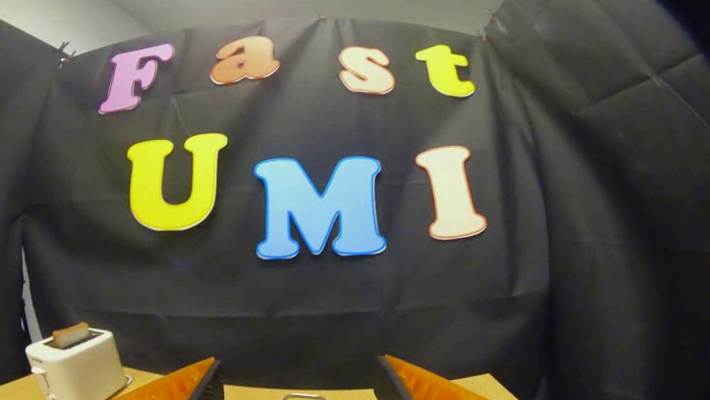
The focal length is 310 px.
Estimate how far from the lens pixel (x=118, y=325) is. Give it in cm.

Around 65.3 cm.

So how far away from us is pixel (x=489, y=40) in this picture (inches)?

Around 41.0 in.

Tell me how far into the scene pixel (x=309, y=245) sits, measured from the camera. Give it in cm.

Around 76.3 cm.

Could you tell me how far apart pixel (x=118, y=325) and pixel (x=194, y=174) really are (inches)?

Around 22.5 in.

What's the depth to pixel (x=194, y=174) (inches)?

Around 31.0 in.

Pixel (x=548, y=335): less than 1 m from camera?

Yes.

